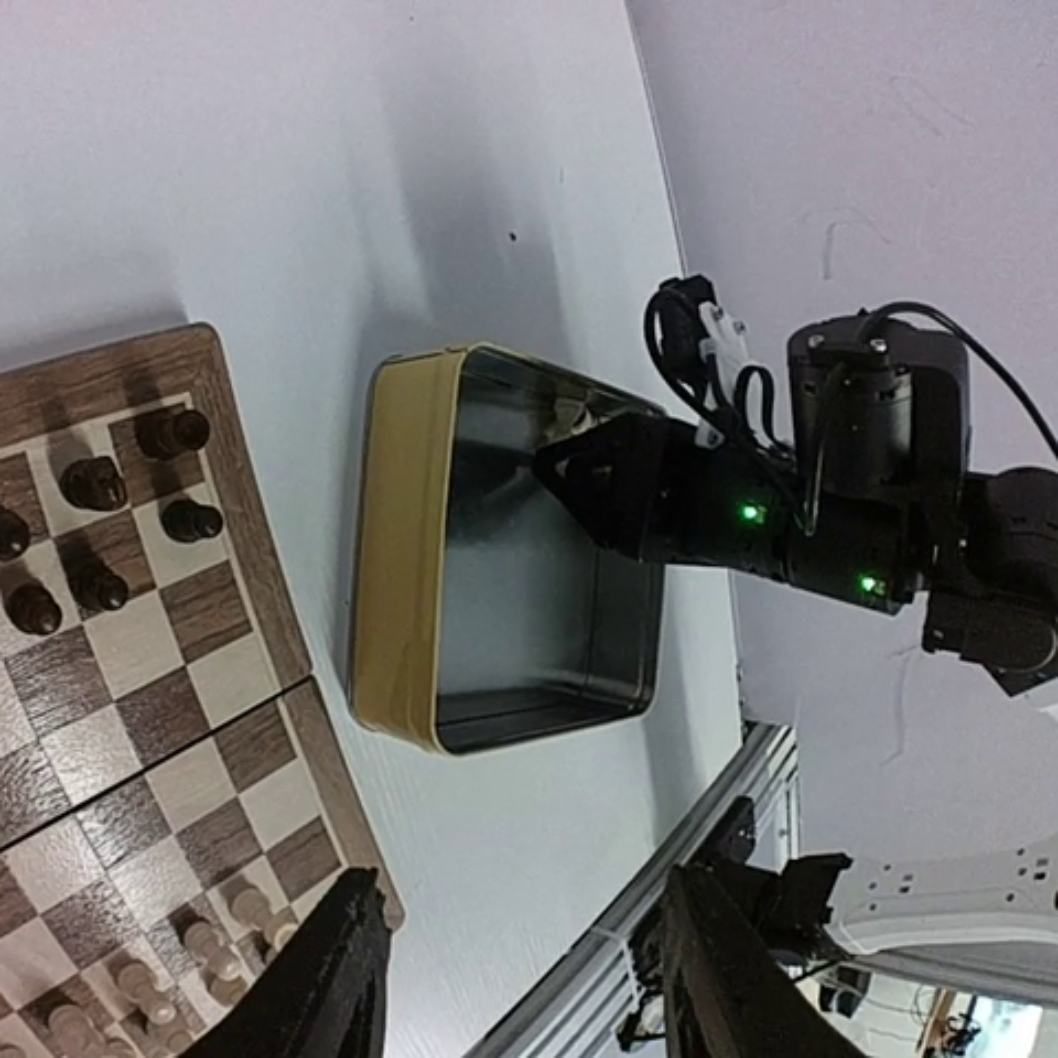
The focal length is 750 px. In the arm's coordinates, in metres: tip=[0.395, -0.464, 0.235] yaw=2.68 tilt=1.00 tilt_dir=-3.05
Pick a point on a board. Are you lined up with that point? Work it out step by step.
Board: at (69, 730)
Spot straight below the gripper: (60, 682)
Error right in the picture ~ 0.002 m
Error up in the picture ~ -0.017 m
Picture right, in the arm's axes = (cos(yaw), sin(yaw)) = (cos(2.68), sin(2.68)) = (-0.895, 0.445)
Picture up, in the arm's axes = (-sin(yaw), cos(yaw)) = (-0.445, -0.895)
Move = error right * picture right + error up * picture up = 0.002 * (-0.895, 0.445) + (-0.017) * (-0.445, -0.895) = (0.006, 0.016) m
Goal = tip + move = (0.395, -0.464) + (0.006, 0.016) = (0.401, -0.448) m
Distance to move = sqrt(0.006**2 + 0.016**2) = 0.017 m
Lined up (within 0.02 m)? 0.017 < 0.02, so yes
